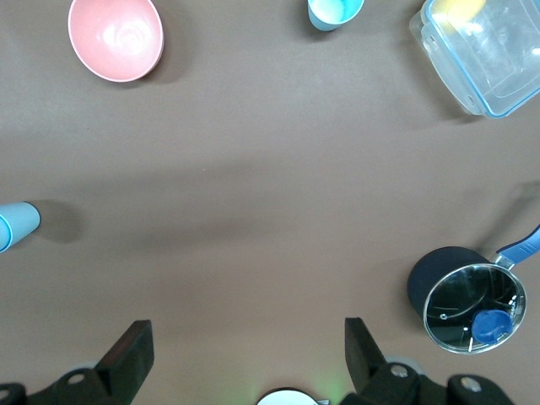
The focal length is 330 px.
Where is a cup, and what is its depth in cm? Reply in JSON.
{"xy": [329, 14], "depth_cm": 49.9}
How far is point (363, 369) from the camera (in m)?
0.12
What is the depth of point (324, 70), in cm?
52.5
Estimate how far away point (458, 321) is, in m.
0.56
